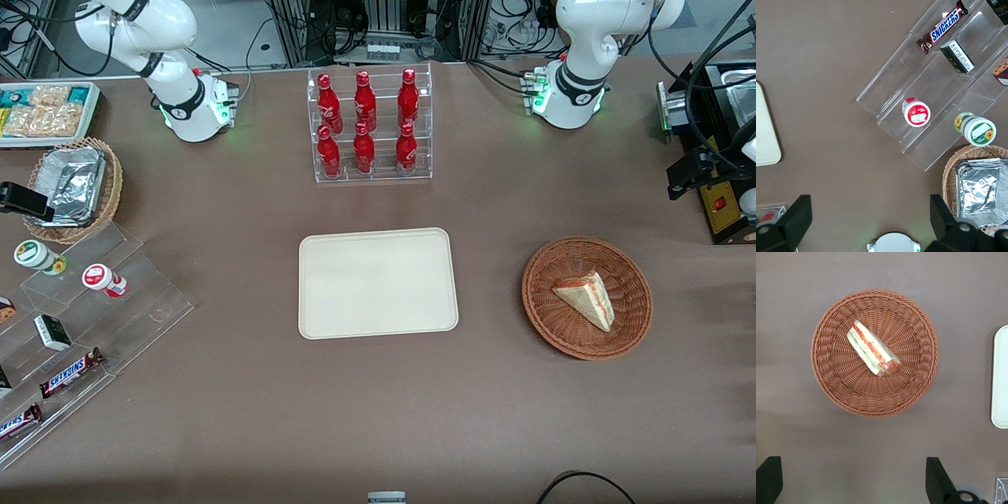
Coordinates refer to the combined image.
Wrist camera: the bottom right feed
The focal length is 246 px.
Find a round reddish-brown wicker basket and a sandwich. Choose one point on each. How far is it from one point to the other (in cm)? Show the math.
Round reddish-brown wicker basket: at (840, 372), depth: about 61.9 cm
Sandwich: at (874, 347), depth: about 51.2 cm
Offset across the image: about 9.8 cm
Depth offset = 61.9 - 51.2 = 10.7 cm
Straight-line distance = sqrt(offset across the image^2 + depth offset^2) = sqrt(9.8^2 + 10.7^2) = 14.5 cm
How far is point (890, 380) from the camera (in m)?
0.62
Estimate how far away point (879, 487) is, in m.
0.70
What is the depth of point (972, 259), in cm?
56.5
